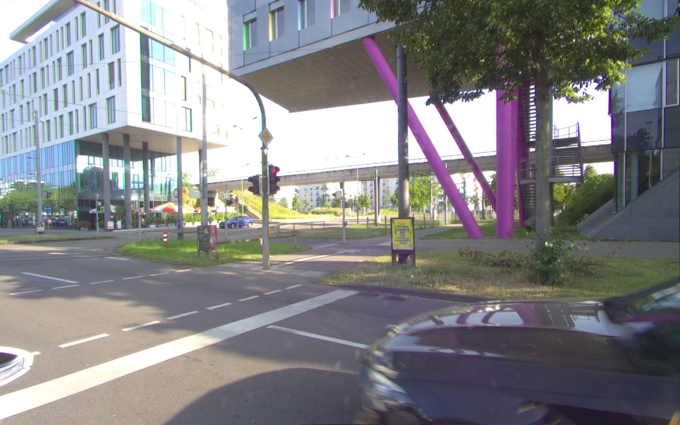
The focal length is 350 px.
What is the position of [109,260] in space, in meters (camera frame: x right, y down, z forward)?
(-8.12, 1.39, 12.21)

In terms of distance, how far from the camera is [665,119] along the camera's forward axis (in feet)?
52.6

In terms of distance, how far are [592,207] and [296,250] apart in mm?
26184

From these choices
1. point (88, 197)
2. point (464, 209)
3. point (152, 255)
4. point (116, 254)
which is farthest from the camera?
point (88, 197)

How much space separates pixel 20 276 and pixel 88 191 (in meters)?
42.2

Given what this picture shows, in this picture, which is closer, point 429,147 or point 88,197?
point 429,147

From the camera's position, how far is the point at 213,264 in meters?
11.3

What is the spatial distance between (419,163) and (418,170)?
2.64 feet

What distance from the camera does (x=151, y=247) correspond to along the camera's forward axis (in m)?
16.3

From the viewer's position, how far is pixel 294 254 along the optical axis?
13.7 meters

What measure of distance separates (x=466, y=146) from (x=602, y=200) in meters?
11.3

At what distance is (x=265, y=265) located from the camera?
10294mm

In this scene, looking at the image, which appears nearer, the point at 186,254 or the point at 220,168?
the point at 186,254

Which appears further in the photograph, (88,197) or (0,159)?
(0,159)

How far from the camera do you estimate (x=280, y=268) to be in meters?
10.3

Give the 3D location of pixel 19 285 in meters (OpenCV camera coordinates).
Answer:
(-7.22, 1.44, 7.83)

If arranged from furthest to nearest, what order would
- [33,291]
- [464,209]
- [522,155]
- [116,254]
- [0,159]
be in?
[0,159] > [522,155] > [464,209] > [116,254] > [33,291]

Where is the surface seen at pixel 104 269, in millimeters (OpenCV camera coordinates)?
(-6934, 1423, 10202)

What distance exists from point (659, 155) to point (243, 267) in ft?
72.1

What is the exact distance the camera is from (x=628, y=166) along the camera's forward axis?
18.9m

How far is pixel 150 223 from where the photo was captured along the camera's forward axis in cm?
4162

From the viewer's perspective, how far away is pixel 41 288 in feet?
24.7

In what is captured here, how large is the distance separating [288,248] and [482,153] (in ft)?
99.0
